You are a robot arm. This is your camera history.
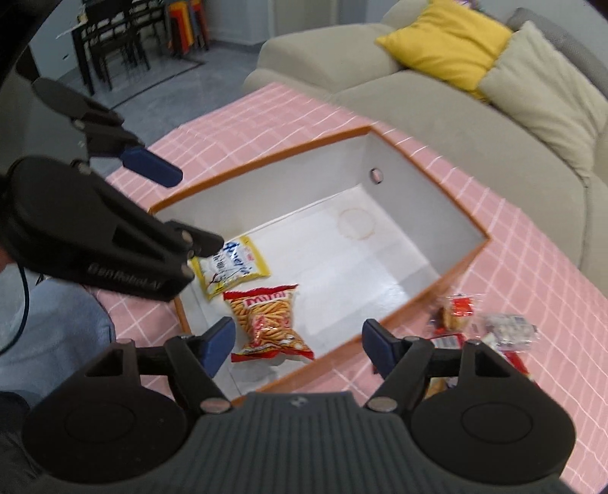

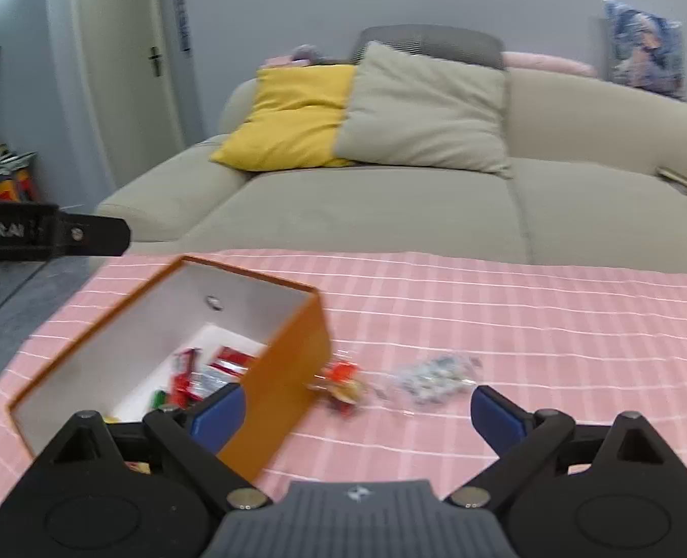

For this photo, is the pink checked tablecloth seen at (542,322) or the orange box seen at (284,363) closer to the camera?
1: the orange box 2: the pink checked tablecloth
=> 1
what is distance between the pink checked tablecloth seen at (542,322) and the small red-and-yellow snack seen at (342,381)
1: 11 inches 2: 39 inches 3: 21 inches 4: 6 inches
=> 1
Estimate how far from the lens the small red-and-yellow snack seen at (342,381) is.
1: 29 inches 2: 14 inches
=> 2
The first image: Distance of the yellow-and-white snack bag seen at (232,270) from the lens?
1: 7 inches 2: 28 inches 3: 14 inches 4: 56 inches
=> 3
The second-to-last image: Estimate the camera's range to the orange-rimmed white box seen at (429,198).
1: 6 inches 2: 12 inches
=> 2
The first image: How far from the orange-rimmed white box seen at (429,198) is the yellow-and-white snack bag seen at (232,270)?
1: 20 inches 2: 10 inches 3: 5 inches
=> 2
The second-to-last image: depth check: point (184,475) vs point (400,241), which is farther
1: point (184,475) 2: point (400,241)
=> 2
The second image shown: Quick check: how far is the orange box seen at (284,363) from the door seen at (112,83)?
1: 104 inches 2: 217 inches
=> 1
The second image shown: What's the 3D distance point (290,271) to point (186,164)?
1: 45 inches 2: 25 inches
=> 2
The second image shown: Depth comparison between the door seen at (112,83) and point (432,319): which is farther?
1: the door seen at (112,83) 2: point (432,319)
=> 1
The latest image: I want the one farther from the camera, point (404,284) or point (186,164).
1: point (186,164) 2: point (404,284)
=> 1
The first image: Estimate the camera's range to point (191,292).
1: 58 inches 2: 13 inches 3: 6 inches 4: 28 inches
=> 2
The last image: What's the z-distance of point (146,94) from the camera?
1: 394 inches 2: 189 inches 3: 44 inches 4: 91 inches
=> 4
